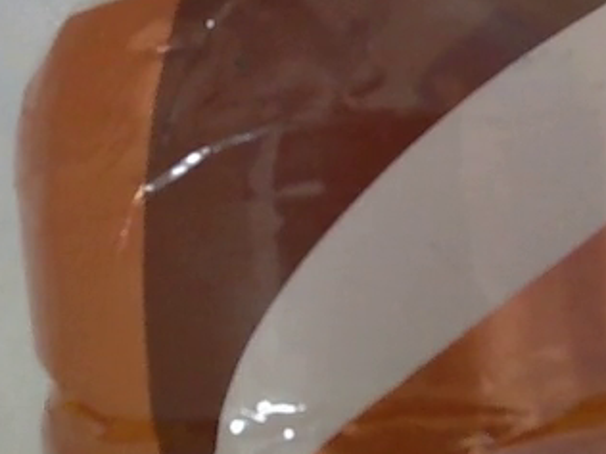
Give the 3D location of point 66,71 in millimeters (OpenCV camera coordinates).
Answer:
(-20, -14, 68)

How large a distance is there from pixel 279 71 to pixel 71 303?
2.5 cm

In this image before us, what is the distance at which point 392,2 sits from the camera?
6.4 cm

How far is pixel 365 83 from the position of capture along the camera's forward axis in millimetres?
61

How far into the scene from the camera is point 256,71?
0.203ft

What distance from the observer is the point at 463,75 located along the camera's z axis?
6.1 cm

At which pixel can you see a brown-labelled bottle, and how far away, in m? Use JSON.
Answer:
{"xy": [384, 318], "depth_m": 0.057}

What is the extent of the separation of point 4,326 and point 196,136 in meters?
0.060

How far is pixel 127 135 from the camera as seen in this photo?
0.064 meters

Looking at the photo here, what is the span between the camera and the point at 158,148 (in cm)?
6.3

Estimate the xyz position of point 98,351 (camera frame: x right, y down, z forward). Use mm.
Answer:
(-16, 10, 63)

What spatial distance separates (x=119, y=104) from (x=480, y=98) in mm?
30

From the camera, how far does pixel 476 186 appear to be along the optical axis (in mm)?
59

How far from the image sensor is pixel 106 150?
0.065 metres
